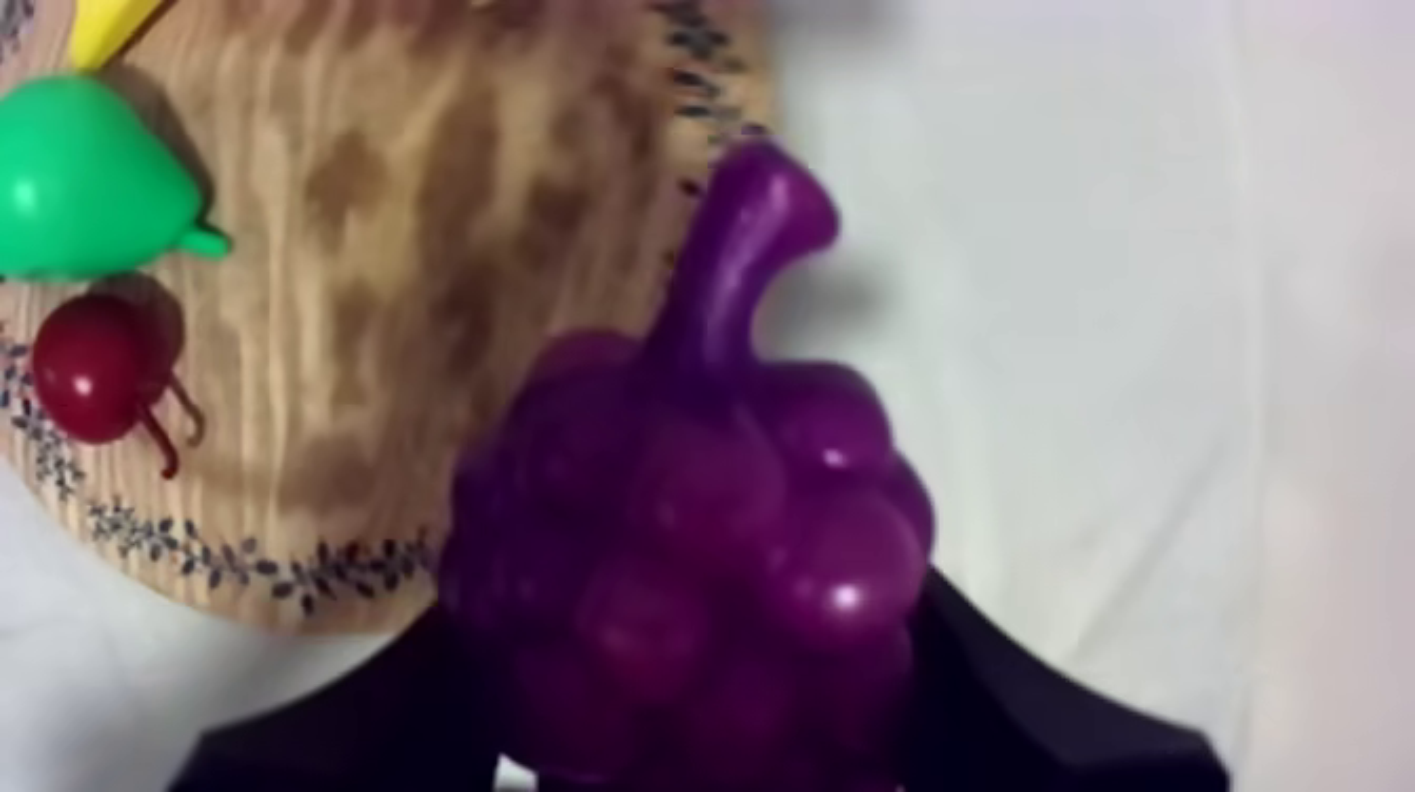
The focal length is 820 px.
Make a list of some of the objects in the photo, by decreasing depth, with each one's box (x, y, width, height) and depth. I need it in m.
1. round wooden board: [0, 0, 771, 632]; 0.237 m
2. red toy cherry: [32, 295, 147, 183]; 0.187 m
3. green toy pear: [0, 76, 230, 204]; 0.169 m

